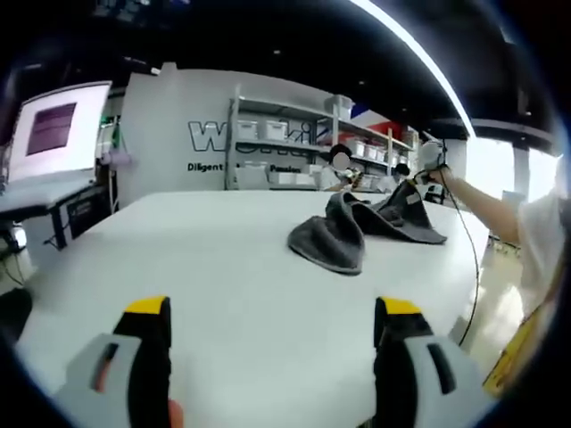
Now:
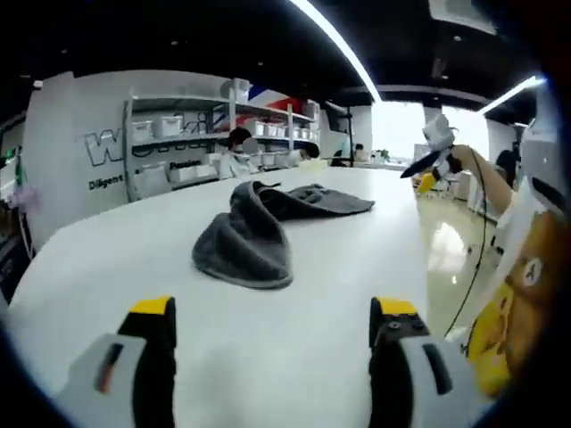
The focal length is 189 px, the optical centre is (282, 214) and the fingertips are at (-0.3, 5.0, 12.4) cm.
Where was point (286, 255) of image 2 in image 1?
[360, 255]
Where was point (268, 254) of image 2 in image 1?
[347, 250]
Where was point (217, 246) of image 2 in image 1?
[310, 235]
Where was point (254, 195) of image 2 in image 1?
[344, 204]
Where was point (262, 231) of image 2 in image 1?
[347, 234]
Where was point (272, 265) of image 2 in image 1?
[348, 258]
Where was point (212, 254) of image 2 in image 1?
[305, 240]
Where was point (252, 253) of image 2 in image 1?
[335, 247]
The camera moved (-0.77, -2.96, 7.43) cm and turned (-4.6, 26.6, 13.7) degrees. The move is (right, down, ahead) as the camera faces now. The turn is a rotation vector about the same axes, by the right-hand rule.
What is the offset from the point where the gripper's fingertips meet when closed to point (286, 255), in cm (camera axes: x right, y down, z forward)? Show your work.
Same point in image 1: (360, 255)
Lens distortion: small
Corrected for the turn = (360, 255) rotated by (4.6, -26.6, -13.7) degrees = (274, 229)
Disparity in y = 229 - 255 = -26 px
Pixels from centre = 229 - 214 = 15 px
Depth = (focal length · move down - pixels from centre · move ahead) / disparity = (189 · (-2.96) - 15 · 7.43) / (-26) = (-559.44 - 111.45) / (-26) = -670.89 / (-26) = 25.8 cm
Right of the camera = (x - centre x) · depth / focal length = (286 - 282) · 25.8 / 189 = 0.5 cm
Down from the camera = (y - centre y) · depth / focal length = (255 - 214) · 25.8 / 189 = 5.6 cm
Offset = (right, down, depth) - fingertips = (0.5, 5.6, 25.8) - (-0.3, 5.0, 12.4) = (0.8, 0.6, 13.4) cm
Between the fingers? no
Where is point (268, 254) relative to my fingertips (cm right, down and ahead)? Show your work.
Same point in image 1: (347, 250)
Lens distortion: small
Corrected for the turn = (347, 250) rotated by (4.6, -26.6, -13.7) degrees = (262, 228)
Disparity in y = 228 - 254 = -26 px
Pixels from centre = 228 - 214 = 14 px
Depth = (focal length · move down - pixels from centre · move ahead) / disparity = (189 · (-2.96) - 14 · 7.43) / (-26) = (-559.44 - 104.02) / (-26) = -663.46 / (-26) = 25.5 cm
Right of the camera = (x - centre x) · depth / focal length = (268 - 282) · 25.5 / 189 = -1.9 cm
Down from the camera = (y - centre y) · depth / focal length = (254 - 214) · 25.5 / 189 = 5.4 cm
Offset = (right, down, depth) - fingertips = (-1.9, 5.4, 25.5) - (-0.3, 5.0, 12.4) = (-1.6, 0.4, 13.1) cm
Between the fingers? no
